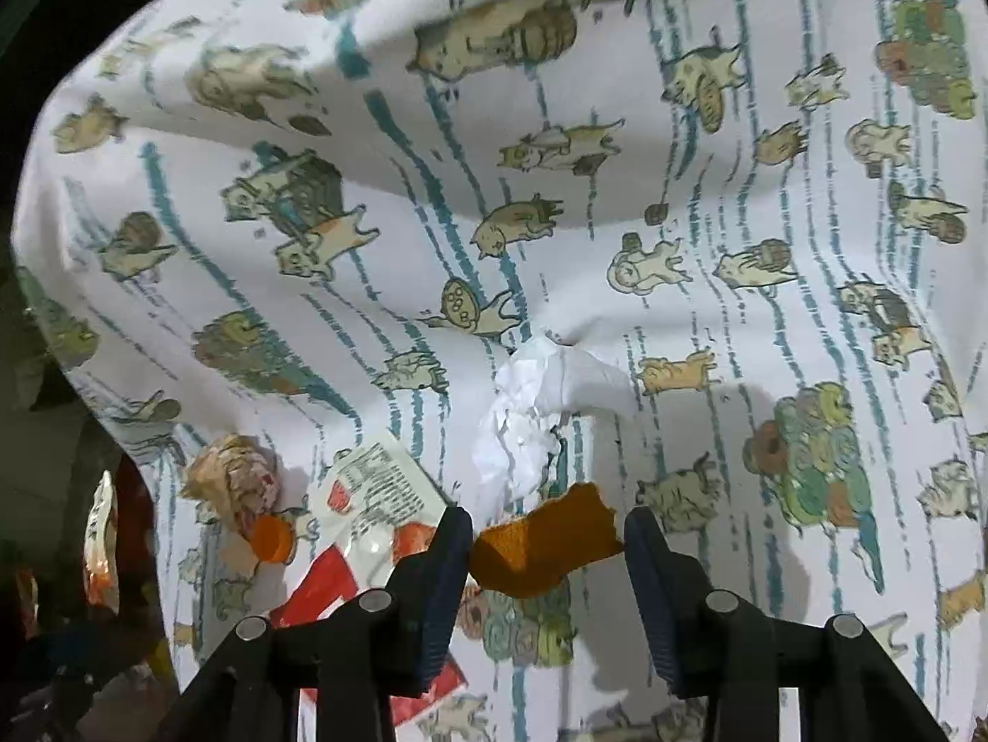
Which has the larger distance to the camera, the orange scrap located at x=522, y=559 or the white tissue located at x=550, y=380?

The white tissue

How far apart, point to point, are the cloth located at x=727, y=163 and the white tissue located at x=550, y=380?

13.5 centimetres

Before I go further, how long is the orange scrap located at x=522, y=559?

4.1 centimetres

